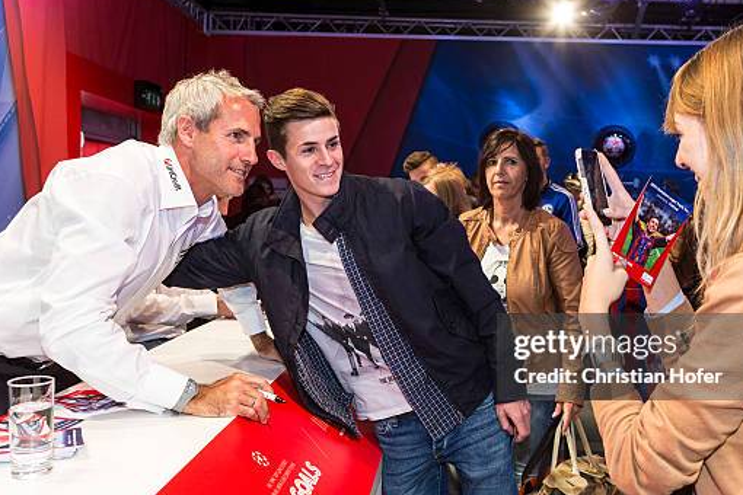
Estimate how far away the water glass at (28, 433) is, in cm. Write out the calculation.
Edges: (31, 375), (32, 476)
Actual span ≈ 17.1 cm
Apparent span = √((32 - 31)² + (476 - 375)²) = 101 px
Focal length ≈ 710 px
Distance = focal length × actual span / apparent span = 710 × 17.1 / 101 = 120.2 cm
